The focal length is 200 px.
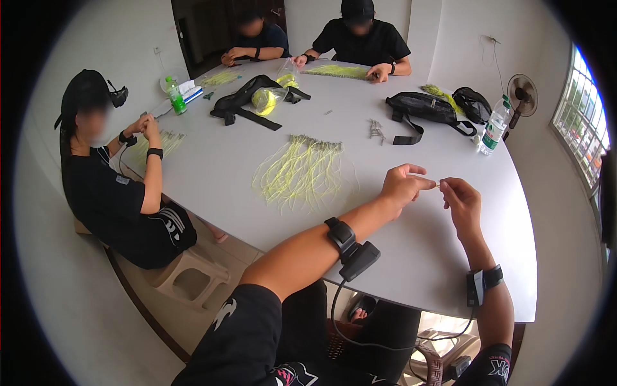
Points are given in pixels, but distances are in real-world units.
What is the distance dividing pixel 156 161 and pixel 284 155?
39.9 cm

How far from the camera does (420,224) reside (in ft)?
1.198

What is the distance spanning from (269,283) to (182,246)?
63.5 cm

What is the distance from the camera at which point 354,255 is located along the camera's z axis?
294 mm

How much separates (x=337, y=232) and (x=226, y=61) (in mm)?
1472

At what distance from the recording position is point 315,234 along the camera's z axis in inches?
11.96

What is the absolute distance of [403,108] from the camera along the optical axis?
22.81 inches

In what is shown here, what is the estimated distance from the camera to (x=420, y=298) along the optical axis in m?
0.289

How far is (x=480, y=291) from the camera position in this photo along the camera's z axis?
0.736 feet

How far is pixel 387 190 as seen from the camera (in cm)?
34.7

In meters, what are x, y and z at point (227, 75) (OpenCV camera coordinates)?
(-0.550, -0.786, 0.986)

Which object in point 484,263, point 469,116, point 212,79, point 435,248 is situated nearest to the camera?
point 484,263

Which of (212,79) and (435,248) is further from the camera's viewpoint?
(212,79)

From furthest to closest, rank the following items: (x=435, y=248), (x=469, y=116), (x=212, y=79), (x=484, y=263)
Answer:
(x=212, y=79), (x=469, y=116), (x=435, y=248), (x=484, y=263)

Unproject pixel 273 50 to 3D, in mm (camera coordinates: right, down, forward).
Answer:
(-278, -1005, 1042)

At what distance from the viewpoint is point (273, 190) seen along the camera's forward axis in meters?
0.434

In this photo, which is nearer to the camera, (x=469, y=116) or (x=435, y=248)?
(x=435, y=248)

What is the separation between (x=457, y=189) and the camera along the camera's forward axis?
0.326m

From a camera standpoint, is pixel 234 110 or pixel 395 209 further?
pixel 234 110

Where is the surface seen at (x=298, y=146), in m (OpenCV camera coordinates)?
(-0.041, -0.139, 0.515)

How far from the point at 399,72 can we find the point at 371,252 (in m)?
0.964

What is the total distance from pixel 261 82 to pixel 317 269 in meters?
0.742

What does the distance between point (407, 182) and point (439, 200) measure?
0.438ft
